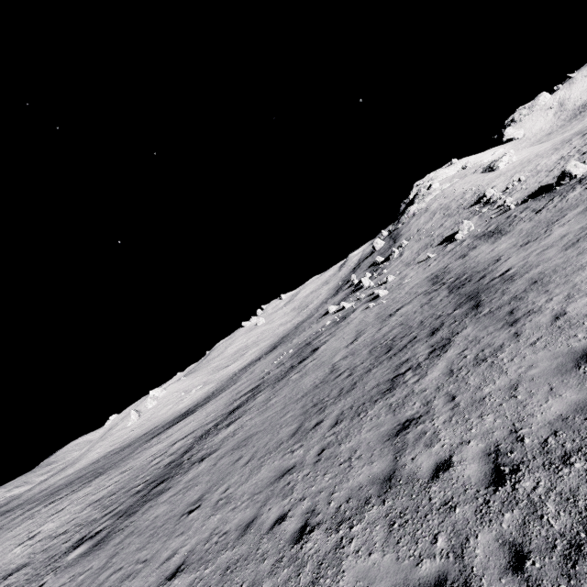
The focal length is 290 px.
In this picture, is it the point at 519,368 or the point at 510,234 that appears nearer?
the point at 519,368

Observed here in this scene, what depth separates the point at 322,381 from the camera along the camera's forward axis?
51.5 feet

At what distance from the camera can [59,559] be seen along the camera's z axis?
1386 cm

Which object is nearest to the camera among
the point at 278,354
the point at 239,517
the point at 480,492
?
the point at 480,492

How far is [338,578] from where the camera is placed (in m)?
4.86

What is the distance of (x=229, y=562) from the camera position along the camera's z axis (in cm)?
679

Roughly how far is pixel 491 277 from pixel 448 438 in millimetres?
11619

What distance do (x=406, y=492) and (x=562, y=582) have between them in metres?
2.60

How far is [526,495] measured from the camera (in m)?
4.32

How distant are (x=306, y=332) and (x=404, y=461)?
35.9 metres

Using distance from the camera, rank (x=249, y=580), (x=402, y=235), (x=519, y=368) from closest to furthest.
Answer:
(x=249, y=580) < (x=519, y=368) < (x=402, y=235)

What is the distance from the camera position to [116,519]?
1441cm

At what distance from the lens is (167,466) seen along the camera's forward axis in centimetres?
1817

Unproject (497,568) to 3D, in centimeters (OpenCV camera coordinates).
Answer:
(259, 348, 372)

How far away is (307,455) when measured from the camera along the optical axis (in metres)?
9.25

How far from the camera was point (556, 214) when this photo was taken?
1877 cm

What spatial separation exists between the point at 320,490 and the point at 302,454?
231 centimetres

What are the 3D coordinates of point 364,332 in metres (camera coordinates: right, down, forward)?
(4.96, 2.72, 20.48)

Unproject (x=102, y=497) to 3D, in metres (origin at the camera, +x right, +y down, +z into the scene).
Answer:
(-13.15, 14.04, 20.19)

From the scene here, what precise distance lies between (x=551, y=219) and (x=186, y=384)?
226 ft

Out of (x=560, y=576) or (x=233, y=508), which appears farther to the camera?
(x=233, y=508)

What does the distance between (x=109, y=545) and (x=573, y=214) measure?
2789cm
